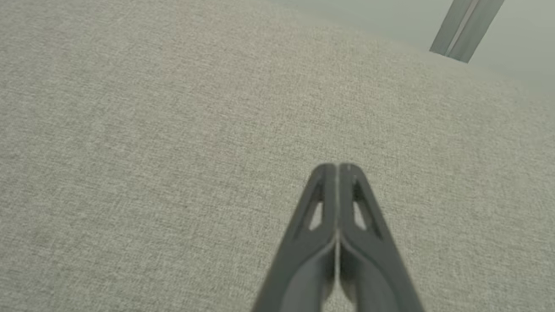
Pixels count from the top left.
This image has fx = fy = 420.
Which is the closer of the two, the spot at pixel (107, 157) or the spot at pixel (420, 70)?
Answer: The spot at pixel (107, 157), it seems.
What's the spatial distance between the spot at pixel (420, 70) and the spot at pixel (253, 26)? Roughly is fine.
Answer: The distance is about 16 centimeters.
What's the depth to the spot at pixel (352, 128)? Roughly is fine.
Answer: 28 centimeters, roughly.
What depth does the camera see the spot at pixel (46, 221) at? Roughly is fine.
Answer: Roughly 20 centimeters.
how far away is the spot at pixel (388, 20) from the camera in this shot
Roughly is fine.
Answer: Around 71 centimeters.
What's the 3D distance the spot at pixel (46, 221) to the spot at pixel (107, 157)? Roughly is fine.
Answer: Around 4 centimeters.
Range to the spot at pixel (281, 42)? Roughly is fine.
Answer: 36 centimeters.
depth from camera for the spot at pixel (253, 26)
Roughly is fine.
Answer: Somewhere near 37 centimeters.
